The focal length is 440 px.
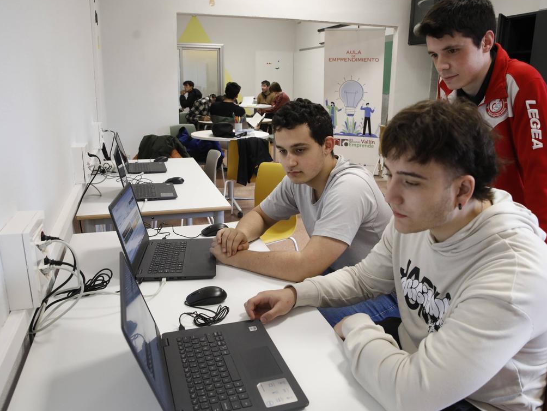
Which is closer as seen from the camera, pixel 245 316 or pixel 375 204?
pixel 245 316

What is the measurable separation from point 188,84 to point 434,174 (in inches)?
352

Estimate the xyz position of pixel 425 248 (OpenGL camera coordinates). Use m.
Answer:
(0.39, -0.11, -1.13)

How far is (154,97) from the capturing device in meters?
5.51

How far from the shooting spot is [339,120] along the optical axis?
555cm

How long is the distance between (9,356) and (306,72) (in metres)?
10.3

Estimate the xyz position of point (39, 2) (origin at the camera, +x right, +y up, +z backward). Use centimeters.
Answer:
(-90, 78, -173)

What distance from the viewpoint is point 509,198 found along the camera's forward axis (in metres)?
1.02

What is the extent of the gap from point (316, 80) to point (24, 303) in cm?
942

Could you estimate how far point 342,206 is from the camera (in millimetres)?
1590

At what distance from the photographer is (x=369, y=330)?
1040mm

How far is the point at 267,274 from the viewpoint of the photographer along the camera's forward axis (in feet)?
5.00

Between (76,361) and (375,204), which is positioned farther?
(375,204)

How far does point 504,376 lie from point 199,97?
29.0ft

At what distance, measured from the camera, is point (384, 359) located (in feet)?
3.06

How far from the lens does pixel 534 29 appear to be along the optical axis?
14.0 ft

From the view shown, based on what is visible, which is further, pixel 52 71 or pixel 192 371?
pixel 52 71

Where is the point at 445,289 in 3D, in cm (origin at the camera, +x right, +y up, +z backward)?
(41, -20, -104)

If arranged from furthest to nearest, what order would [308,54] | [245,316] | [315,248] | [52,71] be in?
[308,54], [52,71], [315,248], [245,316]

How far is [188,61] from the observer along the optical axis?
34.6 feet

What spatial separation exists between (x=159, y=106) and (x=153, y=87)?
0.78ft

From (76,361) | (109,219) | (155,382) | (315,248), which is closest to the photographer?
(155,382)

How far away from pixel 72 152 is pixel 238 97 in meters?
8.82
